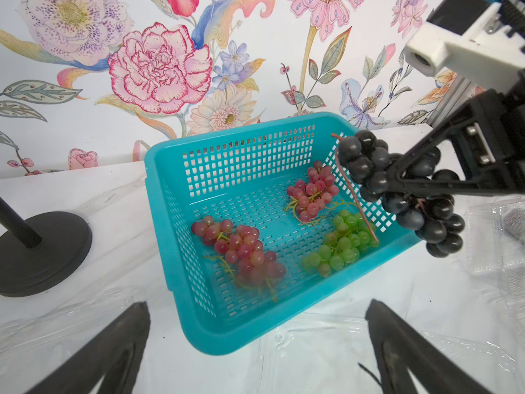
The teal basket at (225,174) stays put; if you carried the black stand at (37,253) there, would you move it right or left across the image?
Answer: right
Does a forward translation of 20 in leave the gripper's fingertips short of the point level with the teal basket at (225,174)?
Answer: no
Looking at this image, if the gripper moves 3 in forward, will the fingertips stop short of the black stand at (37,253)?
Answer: yes
